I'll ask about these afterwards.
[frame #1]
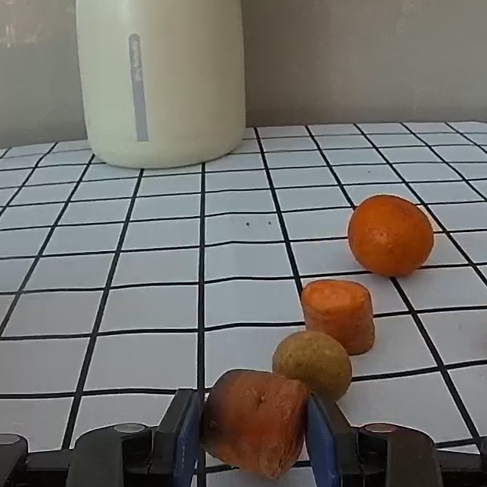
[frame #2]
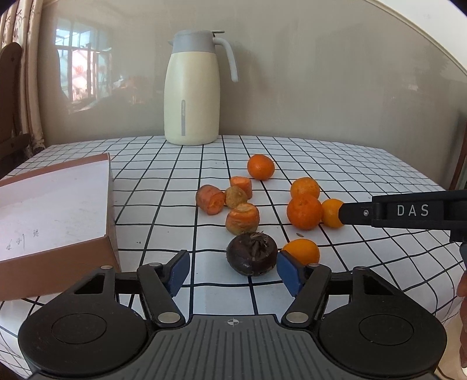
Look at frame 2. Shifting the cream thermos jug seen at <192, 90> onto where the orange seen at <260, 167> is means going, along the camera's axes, 12.7 cm right, 18.4 cm down and 9.6 cm back.
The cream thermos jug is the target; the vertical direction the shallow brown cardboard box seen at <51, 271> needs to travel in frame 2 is up.
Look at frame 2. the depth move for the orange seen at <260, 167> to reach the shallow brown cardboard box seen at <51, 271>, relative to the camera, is closer
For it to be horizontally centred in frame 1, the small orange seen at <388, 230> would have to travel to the left.
